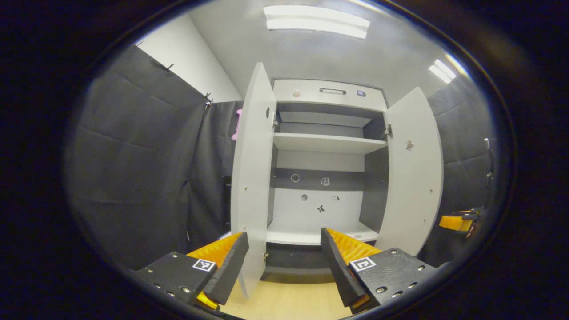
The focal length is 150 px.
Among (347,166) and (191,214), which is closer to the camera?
(347,166)

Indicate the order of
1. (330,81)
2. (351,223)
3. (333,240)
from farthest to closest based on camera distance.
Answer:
(351,223), (330,81), (333,240)

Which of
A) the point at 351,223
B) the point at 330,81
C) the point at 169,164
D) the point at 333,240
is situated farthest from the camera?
the point at 169,164

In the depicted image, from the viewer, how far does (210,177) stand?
98.9 cm

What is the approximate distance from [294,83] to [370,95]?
29.2cm

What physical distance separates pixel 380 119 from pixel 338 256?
0.588m

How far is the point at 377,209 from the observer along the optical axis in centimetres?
45.1

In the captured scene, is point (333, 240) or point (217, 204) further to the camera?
point (217, 204)

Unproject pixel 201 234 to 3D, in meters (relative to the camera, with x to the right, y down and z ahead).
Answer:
(-0.689, 0.679, 0.914)

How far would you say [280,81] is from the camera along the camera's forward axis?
1.521 ft

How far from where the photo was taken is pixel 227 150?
40.74 inches

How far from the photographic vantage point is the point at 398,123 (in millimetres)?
317

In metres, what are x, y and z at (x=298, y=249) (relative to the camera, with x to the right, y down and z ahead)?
(0.074, 0.473, 0.569)

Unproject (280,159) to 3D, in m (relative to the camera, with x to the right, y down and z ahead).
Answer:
(-0.015, -0.022, 0.717)

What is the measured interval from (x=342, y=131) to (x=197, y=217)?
4.155 ft

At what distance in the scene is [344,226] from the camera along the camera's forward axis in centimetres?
62.8

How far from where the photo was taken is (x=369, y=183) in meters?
0.556

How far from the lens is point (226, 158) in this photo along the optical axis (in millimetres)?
1020

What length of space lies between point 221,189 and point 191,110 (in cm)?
92.4

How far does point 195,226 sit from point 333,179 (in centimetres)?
114.3

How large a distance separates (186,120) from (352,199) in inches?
58.26

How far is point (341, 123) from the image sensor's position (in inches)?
26.88

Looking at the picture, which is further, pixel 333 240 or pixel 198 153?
pixel 198 153
